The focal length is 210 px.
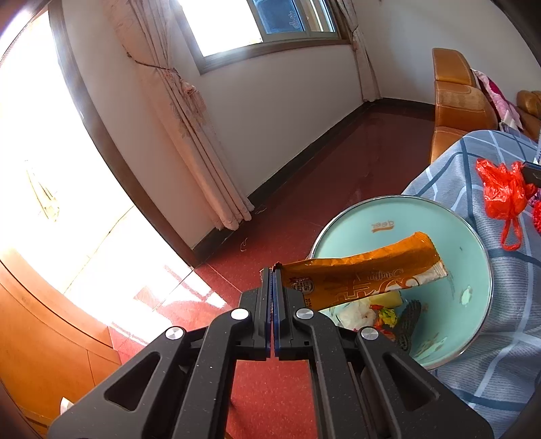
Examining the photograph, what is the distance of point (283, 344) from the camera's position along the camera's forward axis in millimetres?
67

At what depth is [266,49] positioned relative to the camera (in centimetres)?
96.2

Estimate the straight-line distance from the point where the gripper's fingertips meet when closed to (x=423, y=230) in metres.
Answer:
0.250

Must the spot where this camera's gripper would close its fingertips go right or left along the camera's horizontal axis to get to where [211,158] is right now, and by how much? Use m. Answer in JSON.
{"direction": "left", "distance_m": 0.254}

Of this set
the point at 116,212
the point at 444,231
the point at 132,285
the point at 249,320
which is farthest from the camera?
the point at 116,212

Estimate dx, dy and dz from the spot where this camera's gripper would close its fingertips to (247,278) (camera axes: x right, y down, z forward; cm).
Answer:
(-11.4, 23.7, 85.5)

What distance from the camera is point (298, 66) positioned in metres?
1.178

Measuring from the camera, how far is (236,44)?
2.886ft

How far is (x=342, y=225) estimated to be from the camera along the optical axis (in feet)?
0.830

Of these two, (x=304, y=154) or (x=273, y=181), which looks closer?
(x=273, y=181)

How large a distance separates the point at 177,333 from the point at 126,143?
2.908 feet

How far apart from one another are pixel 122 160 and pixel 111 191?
1.698 metres

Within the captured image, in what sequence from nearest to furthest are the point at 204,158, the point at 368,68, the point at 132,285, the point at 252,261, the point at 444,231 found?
the point at 444,231 → the point at 204,158 → the point at 252,261 → the point at 132,285 → the point at 368,68

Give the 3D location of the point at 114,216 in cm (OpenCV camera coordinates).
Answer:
(-188.2, -7.1, 199.8)

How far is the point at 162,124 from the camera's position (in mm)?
718

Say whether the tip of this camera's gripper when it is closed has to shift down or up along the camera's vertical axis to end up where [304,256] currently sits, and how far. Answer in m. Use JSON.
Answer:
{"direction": "down", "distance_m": 0.130}

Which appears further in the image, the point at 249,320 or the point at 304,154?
the point at 304,154

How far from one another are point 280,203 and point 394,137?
49.64 inches

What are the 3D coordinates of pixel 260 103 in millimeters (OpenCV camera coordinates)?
(-59, -703, 1090)

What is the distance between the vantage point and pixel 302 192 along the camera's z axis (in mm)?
1335

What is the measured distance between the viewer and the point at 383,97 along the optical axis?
1.983 m

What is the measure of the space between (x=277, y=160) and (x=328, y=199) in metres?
0.428

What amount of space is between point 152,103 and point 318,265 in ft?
2.895

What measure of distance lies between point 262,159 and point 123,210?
6.353 feet

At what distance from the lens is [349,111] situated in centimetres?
183.7

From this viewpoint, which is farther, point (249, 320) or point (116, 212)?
point (116, 212)

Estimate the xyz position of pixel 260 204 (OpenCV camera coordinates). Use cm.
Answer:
(-6.4, -11.1, 133.7)
